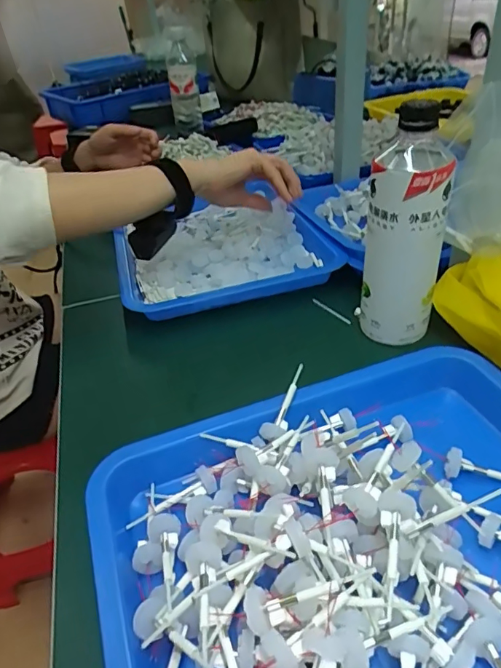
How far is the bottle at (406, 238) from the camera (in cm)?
44.3
